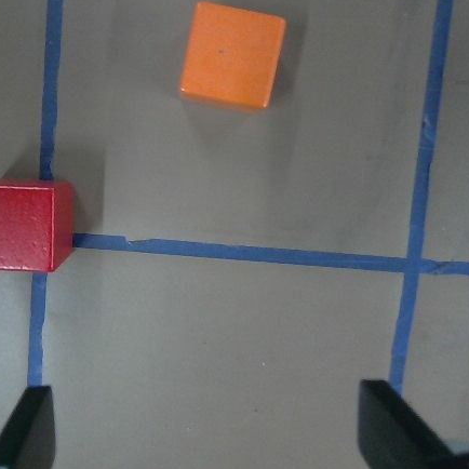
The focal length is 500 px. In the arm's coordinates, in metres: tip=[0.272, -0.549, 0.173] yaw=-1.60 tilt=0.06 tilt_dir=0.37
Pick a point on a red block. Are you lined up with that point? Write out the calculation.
Red block: pixel (23, 228)
Spot straight below the gripper: (189, 282)
Error right in the picture ≈ -0.095 m
Error up in the picture ≈ 0.043 m
Picture right, in the arm's axes = (cos(yaw), sin(yaw)) = (cos(-1.60), sin(-1.60)) = (-0.029, -1.000)
Picture up, in the arm's axes = (-sin(yaw), cos(yaw)) = (1.000, -0.029)
Move = error right × picture right + error up × picture up = -0.095 × (-0.029, -1.000) + 0.043 × (1.000, -0.029) = (0.046, 0.094) m
New position = tip + move = (0.272, -0.549) + (0.046, 0.094) = (0.318, -0.455) m
Distance to move = √(0.046² + 0.094²) = 0.105 m
Lined up (within 0.02 m)? 0.105 ≥ 0.02, so no
